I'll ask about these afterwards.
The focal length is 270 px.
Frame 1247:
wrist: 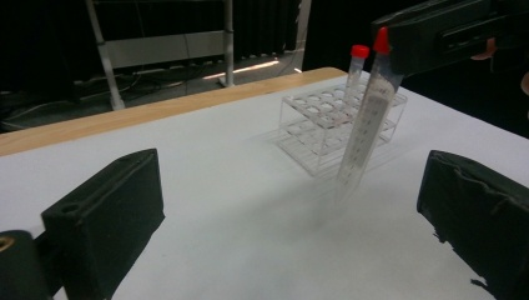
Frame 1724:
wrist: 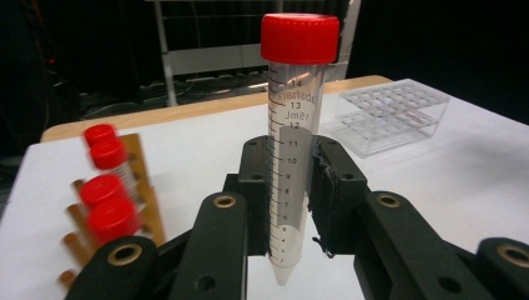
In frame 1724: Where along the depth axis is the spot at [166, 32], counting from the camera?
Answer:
Approximately 1.786 metres.
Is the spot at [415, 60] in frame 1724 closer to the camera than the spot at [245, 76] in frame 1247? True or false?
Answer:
True.
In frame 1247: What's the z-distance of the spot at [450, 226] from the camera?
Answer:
Approximately 0.075 metres.
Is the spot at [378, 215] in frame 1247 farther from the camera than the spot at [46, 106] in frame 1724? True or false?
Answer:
False.
